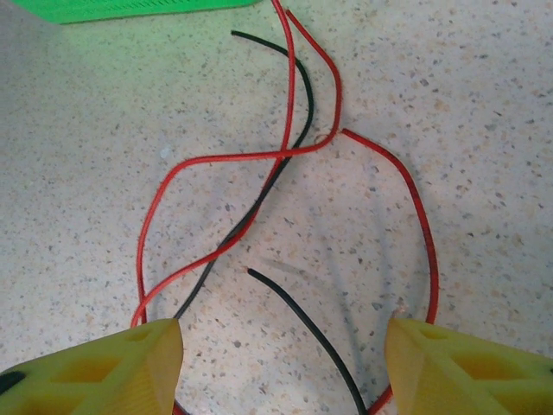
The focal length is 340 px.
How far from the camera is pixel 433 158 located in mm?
156

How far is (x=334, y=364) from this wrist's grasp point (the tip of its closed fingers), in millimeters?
65

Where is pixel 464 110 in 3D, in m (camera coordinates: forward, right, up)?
(0.158, 0.088, 0.047)

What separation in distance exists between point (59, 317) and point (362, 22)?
0.269 m

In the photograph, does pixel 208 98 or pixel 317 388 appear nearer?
pixel 317 388

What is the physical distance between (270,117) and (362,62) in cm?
6.0

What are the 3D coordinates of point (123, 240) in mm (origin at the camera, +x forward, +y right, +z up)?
(222, -101, -20)

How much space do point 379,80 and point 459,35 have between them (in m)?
0.043

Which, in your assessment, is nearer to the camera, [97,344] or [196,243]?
[97,344]

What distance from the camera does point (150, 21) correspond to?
0.294 m

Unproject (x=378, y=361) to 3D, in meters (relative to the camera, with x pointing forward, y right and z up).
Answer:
(0.139, 0.042, -0.062)

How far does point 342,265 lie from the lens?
6.22 inches

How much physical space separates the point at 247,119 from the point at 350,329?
136mm

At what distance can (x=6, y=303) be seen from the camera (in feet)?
0.823

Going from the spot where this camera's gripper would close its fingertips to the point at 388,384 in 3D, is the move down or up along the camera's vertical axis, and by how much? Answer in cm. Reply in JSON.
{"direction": "down", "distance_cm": 3.5}

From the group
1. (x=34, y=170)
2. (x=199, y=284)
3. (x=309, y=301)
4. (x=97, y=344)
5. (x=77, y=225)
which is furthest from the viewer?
(x=34, y=170)

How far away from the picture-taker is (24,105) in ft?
1.120

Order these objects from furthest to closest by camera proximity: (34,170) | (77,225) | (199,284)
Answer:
(34,170)
(77,225)
(199,284)

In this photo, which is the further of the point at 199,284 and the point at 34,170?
the point at 34,170

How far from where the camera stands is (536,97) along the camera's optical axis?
0.146 meters

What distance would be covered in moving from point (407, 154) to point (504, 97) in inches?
1.90

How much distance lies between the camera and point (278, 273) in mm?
170

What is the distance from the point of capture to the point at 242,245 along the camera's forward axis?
0.184 m

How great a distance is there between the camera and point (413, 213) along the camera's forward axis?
0.500 ft

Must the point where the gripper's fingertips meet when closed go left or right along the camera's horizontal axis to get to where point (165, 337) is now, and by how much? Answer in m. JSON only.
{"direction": "left", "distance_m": 0.029}

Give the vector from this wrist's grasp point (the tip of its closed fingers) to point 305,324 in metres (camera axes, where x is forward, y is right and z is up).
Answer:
(0.059, 0.011, -0.016)

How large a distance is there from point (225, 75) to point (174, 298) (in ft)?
0.492
